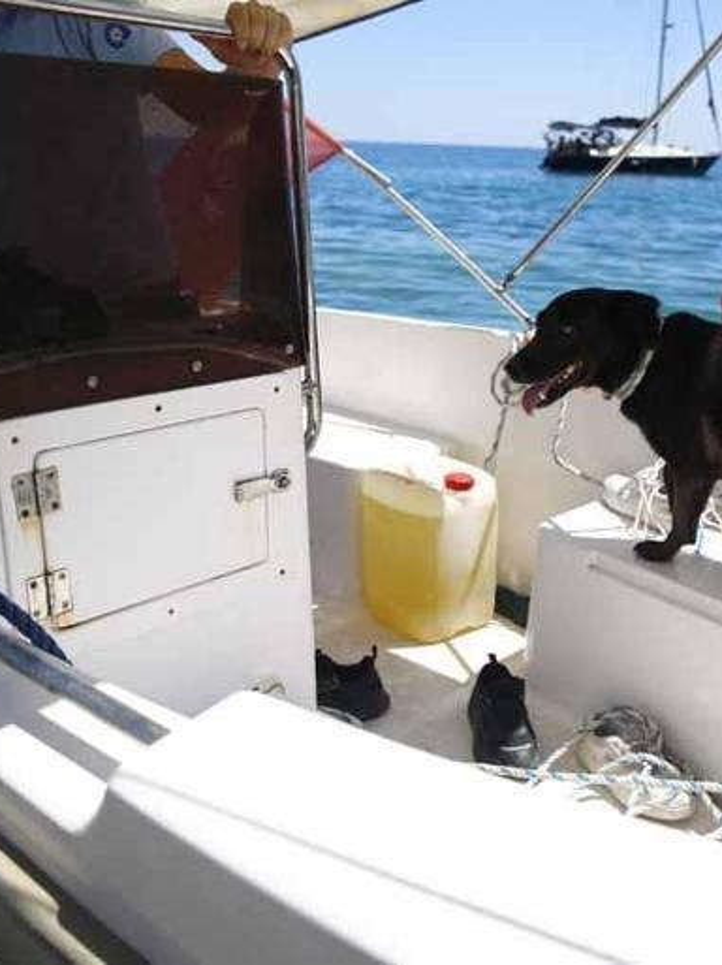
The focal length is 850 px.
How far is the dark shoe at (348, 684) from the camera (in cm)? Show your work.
Opposite edges: (372, 645), (372, 721)
Physical span across the view ≈ 21.9 cm
Span in the image = 721 − 645 = 76 px
Distance from the camera = focal length × physical span / span in the image = 850 × 21.9 / 76 = 244.9 cm
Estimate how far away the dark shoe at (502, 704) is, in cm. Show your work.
Opposite edges: (493, 653), (506, 766)
Physical span across the view ≈ 30.6 cm
Span in the image = √((506 − 493)² + (766 − 653)²) = 114 px
Distance from the camera = focal length × physical span / span in the image = 850 × 30.6 / 114 = 228.2 cm
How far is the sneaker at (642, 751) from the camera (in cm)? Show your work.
Opposite edges: (607, 707), (667, 824)
Physical span across the view ≈ 34.1 cm
Span in the image = √((667 − 607)² + (824 − 707)²) = 131 px
Distance from the camera = focal length × physical span / span in the image = 850 × 34.1 / 131 = 221.3 cm
